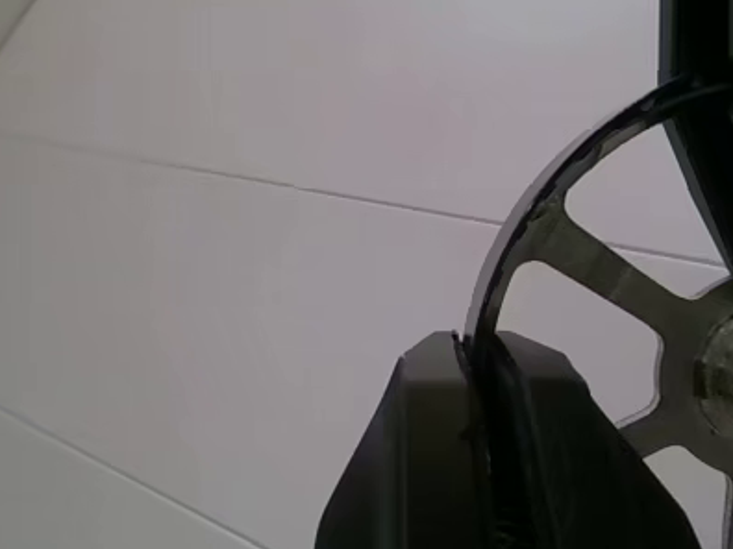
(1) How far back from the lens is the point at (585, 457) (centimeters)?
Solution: around 6.7 centimeters
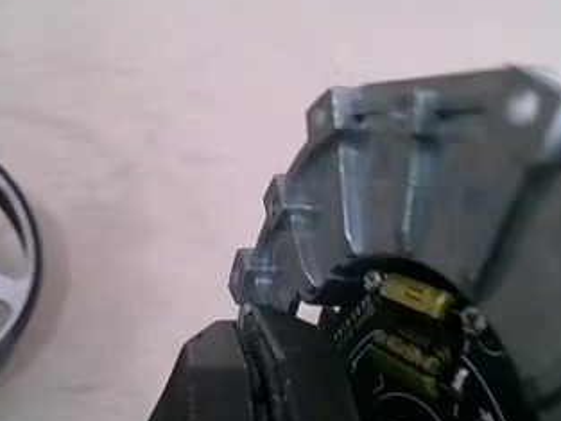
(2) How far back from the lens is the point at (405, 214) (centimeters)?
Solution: around 8.1 centimeters
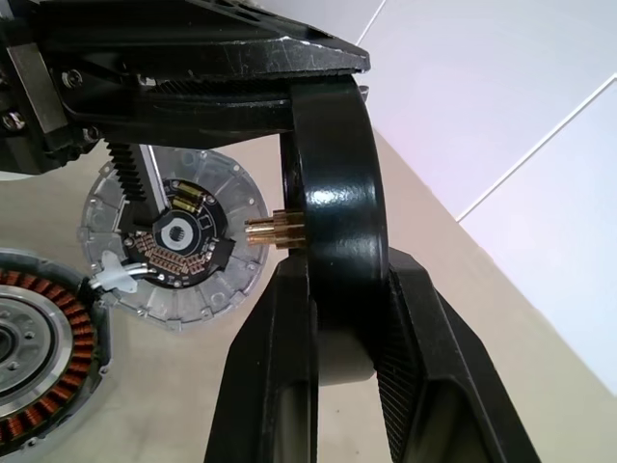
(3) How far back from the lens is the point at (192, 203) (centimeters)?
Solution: around 15.5 centimeters
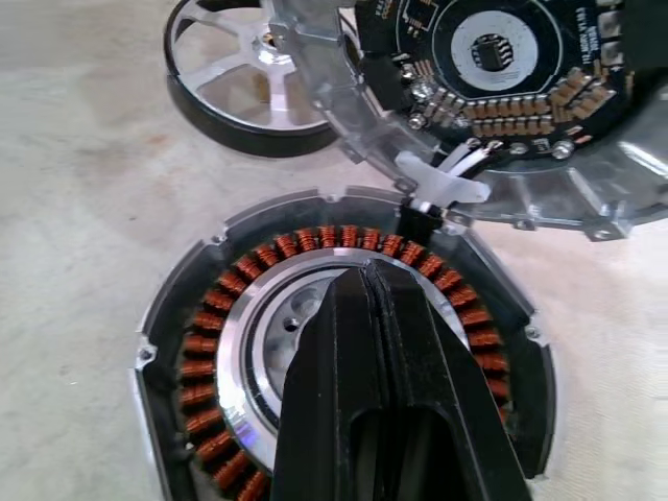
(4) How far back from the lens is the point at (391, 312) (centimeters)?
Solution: around 7.0 centimeters
